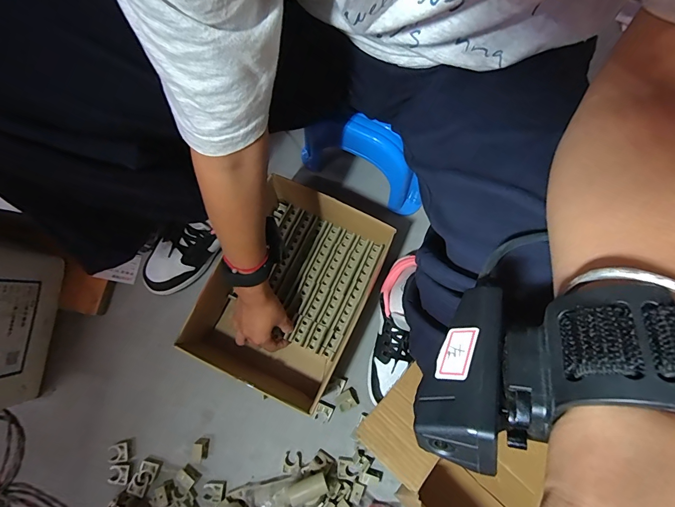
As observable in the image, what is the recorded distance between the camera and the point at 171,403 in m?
0.611

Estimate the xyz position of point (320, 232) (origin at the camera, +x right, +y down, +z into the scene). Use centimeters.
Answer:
(-3.0, -3.7, 65.3)

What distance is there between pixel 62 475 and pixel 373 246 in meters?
0.627

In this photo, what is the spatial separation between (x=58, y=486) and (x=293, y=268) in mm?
504

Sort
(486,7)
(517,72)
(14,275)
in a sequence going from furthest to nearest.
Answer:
(14,275), (517,72), (486,7)

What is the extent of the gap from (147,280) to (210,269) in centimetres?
10.1

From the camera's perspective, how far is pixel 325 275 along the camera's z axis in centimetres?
64.6

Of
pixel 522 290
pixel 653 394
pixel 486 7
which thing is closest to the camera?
pixel 653 394

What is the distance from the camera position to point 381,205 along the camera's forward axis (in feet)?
2.328

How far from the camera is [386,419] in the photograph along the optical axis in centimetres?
48.4

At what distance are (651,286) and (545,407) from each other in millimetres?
49

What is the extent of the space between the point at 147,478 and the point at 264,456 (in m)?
0.182

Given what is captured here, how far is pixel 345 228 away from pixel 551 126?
417 mm

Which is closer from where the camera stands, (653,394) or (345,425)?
(653,394)

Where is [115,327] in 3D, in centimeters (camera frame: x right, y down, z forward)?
(-38.5, 12.9, 63.8)

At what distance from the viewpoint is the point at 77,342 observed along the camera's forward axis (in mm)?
629

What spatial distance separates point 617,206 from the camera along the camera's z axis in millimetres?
148

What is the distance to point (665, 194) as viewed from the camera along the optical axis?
144 millimetres

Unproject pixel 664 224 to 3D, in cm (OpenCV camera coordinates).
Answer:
(11.9, -1.0, 13.4)

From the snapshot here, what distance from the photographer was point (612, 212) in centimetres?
14.8

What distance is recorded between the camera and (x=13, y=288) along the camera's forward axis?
54.2 centimetres

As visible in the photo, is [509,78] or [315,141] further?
[315,141]

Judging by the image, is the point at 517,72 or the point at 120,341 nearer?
the point at 517,72
